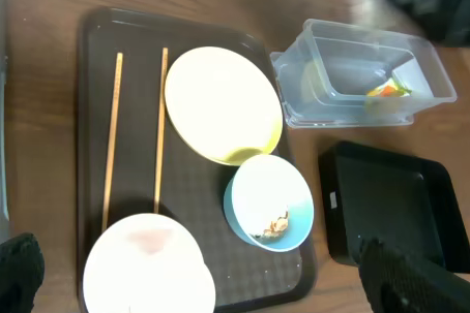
so is the small bowl at (266, 182) left of the tool tip or what
True or false?
False
which way to nudge the arm for the dark brown tray at (262, 278), left or right
Right
Is it a move to the right to line the TCP up with the yellow plate at (221, 97)? True or false?
True
